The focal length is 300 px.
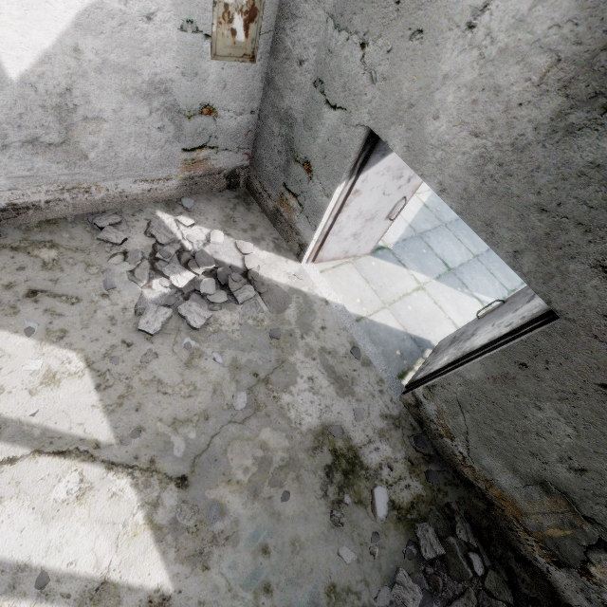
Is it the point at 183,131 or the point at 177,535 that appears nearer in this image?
the point at 177,535

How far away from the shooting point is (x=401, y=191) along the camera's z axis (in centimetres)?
413

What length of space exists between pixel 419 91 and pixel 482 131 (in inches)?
25.5

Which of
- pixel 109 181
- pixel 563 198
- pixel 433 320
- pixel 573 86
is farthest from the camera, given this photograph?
pixel 433 320

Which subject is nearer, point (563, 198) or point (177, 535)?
point (563, 198)

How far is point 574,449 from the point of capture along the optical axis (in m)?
2.52

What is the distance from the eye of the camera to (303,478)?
125 inches

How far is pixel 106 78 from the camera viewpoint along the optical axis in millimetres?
3031

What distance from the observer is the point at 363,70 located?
9.28 feet

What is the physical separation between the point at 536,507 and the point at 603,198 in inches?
115

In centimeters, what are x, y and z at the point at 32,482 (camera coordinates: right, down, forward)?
(-227, 150, 254)

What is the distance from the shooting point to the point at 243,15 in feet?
10.6

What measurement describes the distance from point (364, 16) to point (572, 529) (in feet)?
16.3

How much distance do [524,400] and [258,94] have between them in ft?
15.3

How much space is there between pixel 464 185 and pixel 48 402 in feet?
13.7

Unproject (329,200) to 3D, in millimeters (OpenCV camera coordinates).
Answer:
(324, -1279, 3771)

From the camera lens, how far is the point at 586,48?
5.66 ft

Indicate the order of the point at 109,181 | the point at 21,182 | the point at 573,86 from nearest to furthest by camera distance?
1. the point at 573,86
2. the point at 21,182
3. the point at 109,181

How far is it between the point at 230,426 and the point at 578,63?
3.89 metres

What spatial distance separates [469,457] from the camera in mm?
3424

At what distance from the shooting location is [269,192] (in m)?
4.75

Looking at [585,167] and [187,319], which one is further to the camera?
[187,319]

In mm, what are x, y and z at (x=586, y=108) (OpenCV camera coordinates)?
(1683, -1159, 1805)
